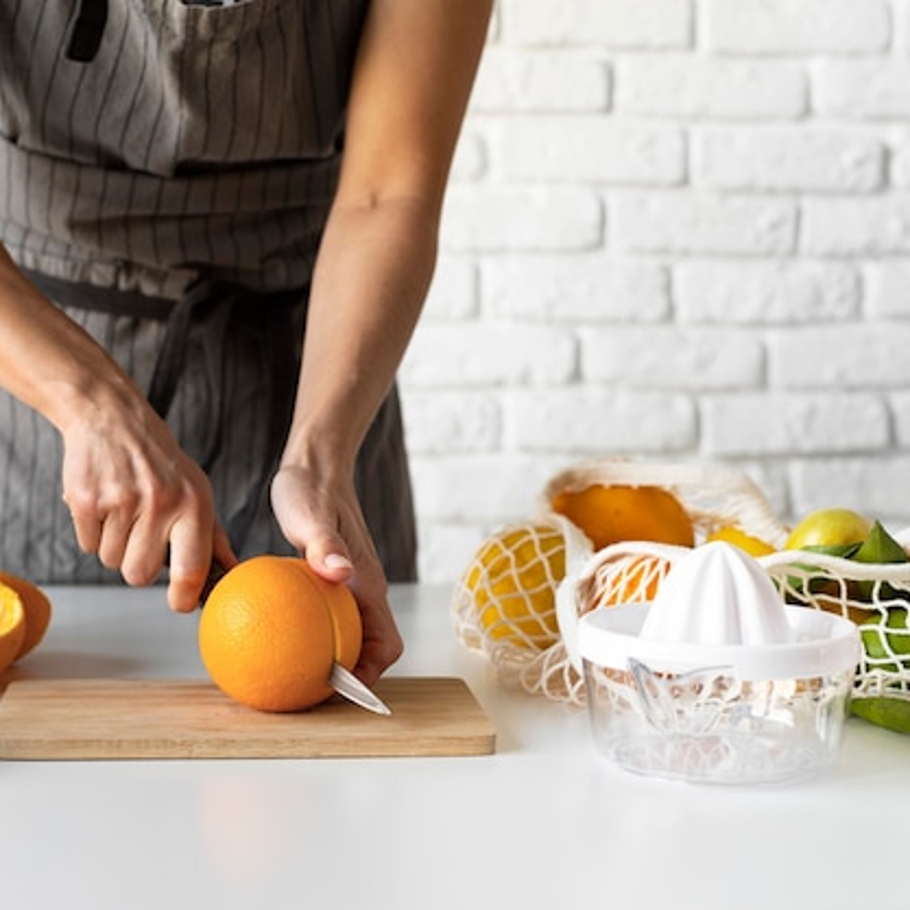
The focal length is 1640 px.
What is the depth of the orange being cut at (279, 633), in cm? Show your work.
Endpoints: (198, 633), (362, 633)
Actual size ≈ 8.9 cm
Apparent size = 362 − 198 = 164 px
Distance from the camera = focal length × actual size / apparent size = 1640 × 8.9 / 164 = 89.0 cm
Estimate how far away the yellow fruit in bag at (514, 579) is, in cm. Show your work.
Endpoints: (525, 523), (525, 650)
Actual size ≈ 8.2 cm
Apparent size = 650 − 523 = 127 px
Distance from the camera = focal length × actual size / apparent size = 1640 × 8.2 / 127 = 105.9 cm
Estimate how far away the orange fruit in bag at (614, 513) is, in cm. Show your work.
Endpoints: (556, 513), (685, 509)
Actual size ≈ 8.9 cm
Apparent size = √((685 − 556)² + (513 − 509)²) = 129 px
Distance from the camera = focal length × actual size / apparent size = 1640 × 8.9 / 129 = 113.1 cm
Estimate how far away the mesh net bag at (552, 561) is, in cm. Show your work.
Endpoints: (476, 655), (728, 466)
Actual size ≈ 20.1 cm
Apparent size = √((728 − 476)² + (655 − 466)²) = 315 px
Distance from the camera = focal length × actual size / apparent size = 1640 × 20.1 / 315 = 104.6 cm
